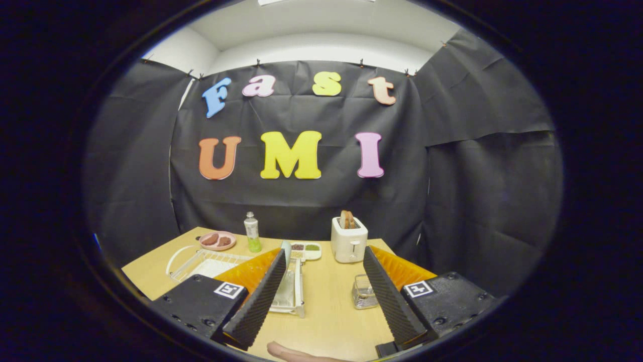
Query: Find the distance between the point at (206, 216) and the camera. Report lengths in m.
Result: 0.826 meters, roughly.
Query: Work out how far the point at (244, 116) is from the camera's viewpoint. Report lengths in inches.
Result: It's roughly 32.5 inches from the lens.
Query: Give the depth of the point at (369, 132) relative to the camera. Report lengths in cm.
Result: The depth is 89.7 centimeters.
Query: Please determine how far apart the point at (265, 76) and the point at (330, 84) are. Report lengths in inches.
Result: They're about 18.1 inches apart.
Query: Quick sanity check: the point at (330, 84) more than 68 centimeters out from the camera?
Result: yes
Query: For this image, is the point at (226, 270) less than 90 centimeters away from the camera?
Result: yes
